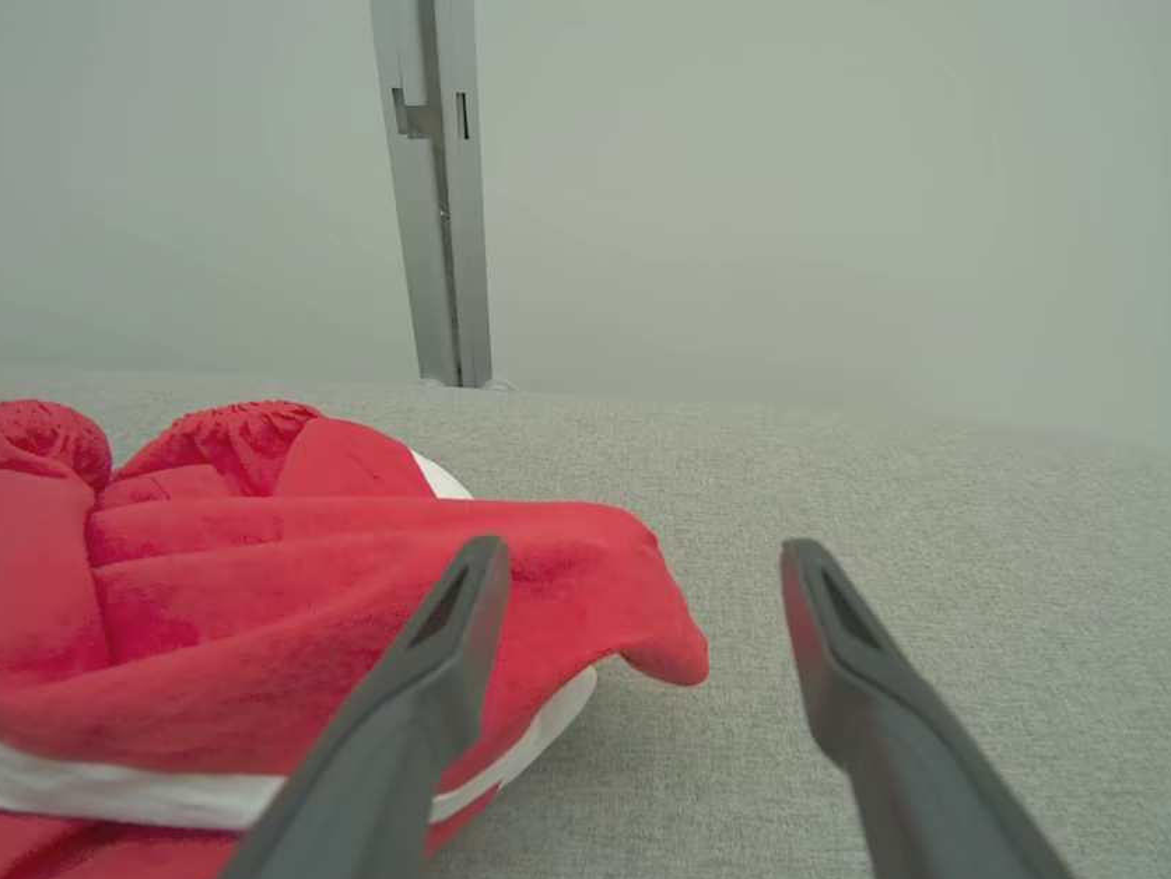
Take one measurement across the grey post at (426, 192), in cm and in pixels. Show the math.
Physical size ≈ 8.0 cm
Opposite edges: (395, 194), (481, 190)
Apparent size = √((481 - 395)² + (194 - 190)²) = 86 px
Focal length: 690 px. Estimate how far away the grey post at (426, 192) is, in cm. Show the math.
Depth = focal length × physical size / apparent size = 690 × 8.0 / 86 = 64.2 cm
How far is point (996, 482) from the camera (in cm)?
35.5
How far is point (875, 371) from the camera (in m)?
0.71
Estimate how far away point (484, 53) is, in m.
0.56
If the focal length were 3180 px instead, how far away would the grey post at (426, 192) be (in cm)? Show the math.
Depth = focal length × physical size / apparent size = 3180 × 8.0 / 86 = 295.8 cm
